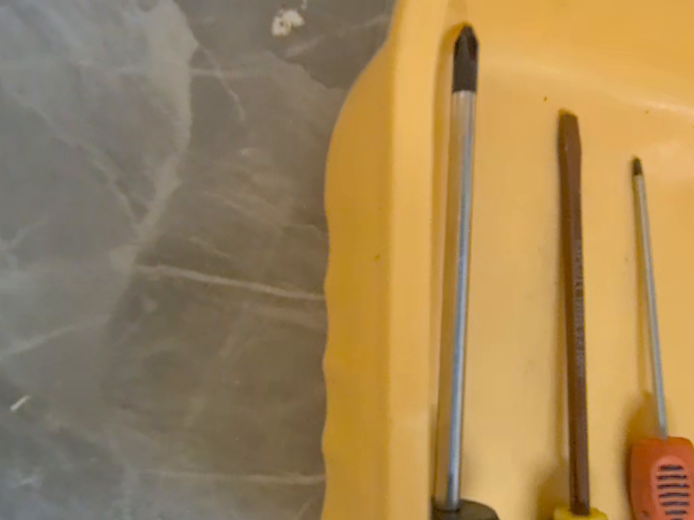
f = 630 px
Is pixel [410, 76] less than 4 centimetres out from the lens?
No
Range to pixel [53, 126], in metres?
It's 0.128 metres away.
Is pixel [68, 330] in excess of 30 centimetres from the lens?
No
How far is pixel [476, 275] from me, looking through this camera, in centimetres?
15.8 centimetres or so.
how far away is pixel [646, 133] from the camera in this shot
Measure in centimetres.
Maybe 18.0 centimetres.
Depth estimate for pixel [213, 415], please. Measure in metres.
About 0.134 metres from the camera.
